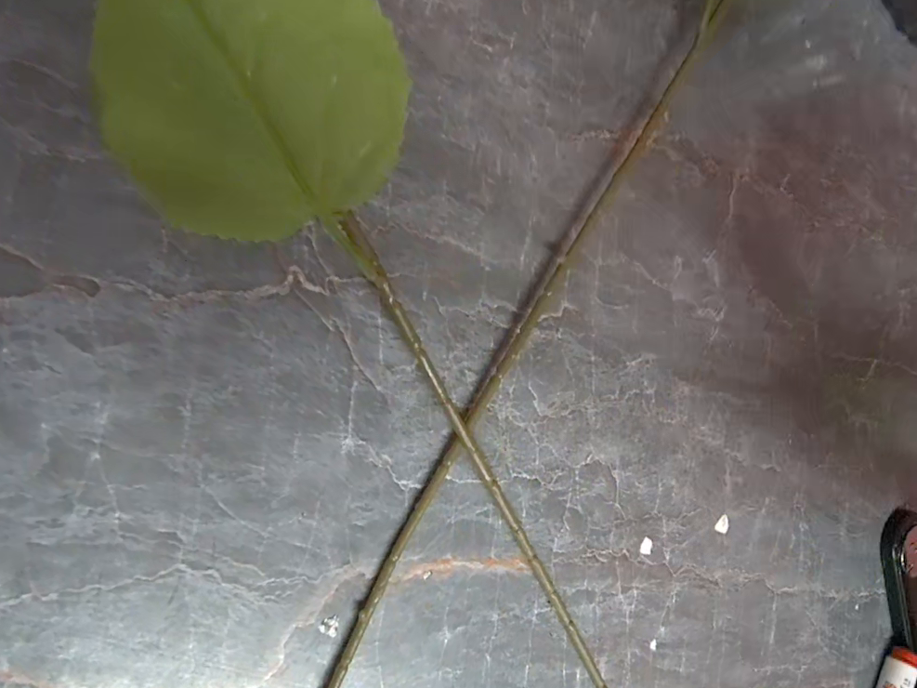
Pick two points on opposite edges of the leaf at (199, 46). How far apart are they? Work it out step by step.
Real size ≈ 6.5 cm
Edges: (91, 61), (388, 22)
Size in pixels = √((388 - 91)² + (61 - 22)²) = 300 px
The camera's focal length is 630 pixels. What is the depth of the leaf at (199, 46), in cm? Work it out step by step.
Depth = focal length · real size / size in pixels = 630 · 6.5 / 300 = 13.7 cm
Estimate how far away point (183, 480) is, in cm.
18.8
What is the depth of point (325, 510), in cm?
20.9
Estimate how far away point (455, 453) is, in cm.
22.6
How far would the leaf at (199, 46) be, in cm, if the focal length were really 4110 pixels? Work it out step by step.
Depth = focal length · real size / size in pixels = 4110 · 6.5 / 300 = 89.0 cm
